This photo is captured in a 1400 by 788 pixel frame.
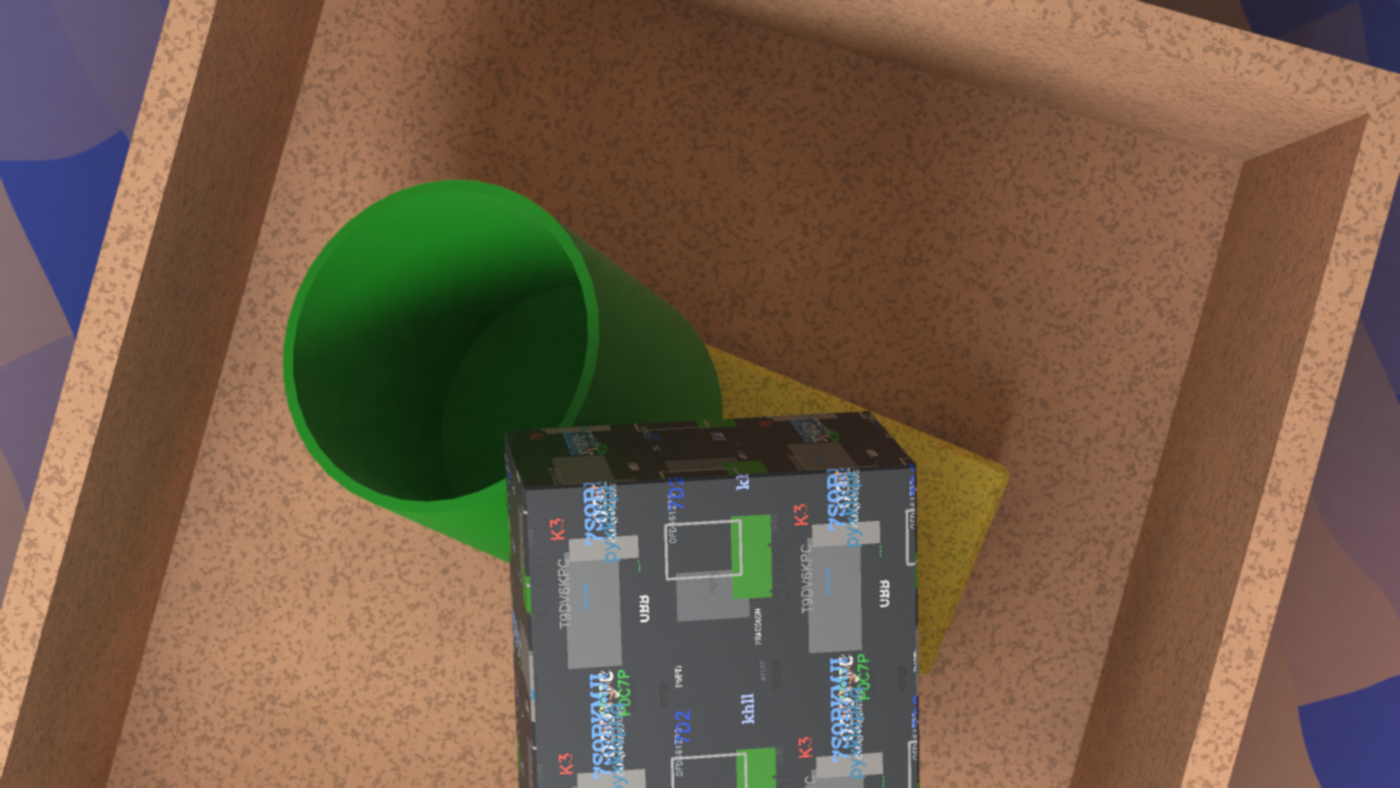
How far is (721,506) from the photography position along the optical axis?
27.70 inches

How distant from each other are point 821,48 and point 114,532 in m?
0.259

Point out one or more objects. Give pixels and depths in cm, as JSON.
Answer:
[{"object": "mug", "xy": [473, 351], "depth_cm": 88.1}]

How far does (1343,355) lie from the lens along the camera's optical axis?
73.1 cm

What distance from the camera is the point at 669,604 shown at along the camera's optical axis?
0.707 metres

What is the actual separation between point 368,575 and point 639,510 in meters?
0.216

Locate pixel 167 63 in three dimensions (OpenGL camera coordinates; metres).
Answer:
(-0.130, 0.081, -0.730)

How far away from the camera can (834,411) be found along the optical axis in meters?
0.864

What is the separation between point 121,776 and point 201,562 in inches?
2.70

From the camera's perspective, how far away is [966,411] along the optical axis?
2.946 feet

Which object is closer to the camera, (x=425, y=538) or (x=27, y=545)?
(x=27, y=545)

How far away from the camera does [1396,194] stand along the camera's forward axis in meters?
0.901

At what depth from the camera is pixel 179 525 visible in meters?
0.897

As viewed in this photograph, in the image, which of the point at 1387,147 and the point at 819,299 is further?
the point at 819,299

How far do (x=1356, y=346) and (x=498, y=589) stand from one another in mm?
268

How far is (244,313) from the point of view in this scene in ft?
2.943

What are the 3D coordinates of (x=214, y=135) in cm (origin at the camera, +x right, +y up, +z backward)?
(-12.6, 6.7, -77.7)

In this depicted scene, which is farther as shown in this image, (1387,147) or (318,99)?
(318,99)
